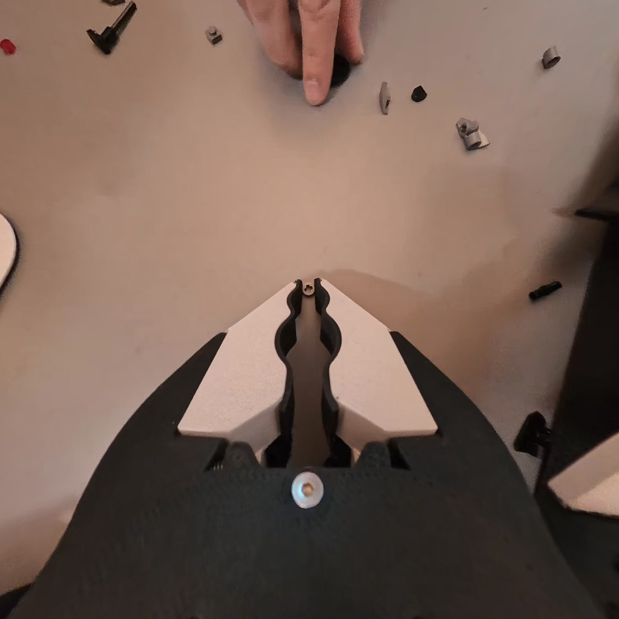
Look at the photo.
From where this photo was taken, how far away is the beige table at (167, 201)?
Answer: 163 millimetres
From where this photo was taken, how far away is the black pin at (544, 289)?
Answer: 147 millimetres
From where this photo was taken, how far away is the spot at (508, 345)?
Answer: 148 millimetres
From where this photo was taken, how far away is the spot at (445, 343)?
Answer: 149 millimetres
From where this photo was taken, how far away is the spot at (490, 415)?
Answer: 144 millimetres
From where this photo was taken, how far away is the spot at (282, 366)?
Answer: 81 millimetres
